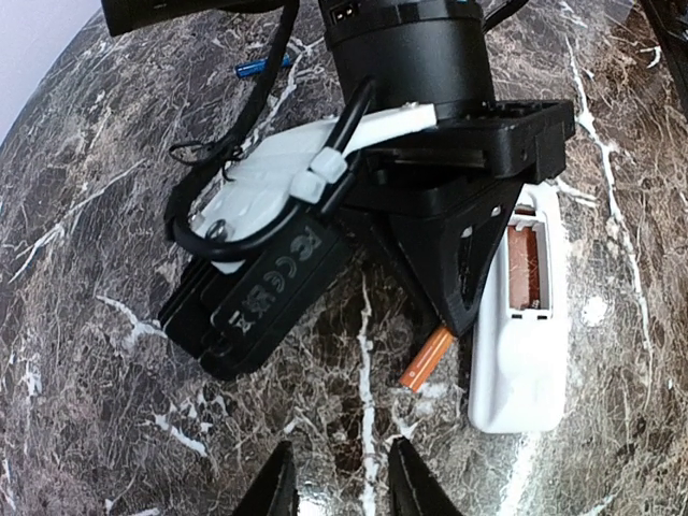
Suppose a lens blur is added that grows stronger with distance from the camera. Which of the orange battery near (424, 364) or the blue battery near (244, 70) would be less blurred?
The orange battery
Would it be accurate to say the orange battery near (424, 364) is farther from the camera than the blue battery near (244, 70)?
No
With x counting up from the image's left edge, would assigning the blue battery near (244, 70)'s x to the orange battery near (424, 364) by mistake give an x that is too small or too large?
Too small
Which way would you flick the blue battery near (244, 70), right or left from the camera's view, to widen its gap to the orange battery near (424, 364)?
Left
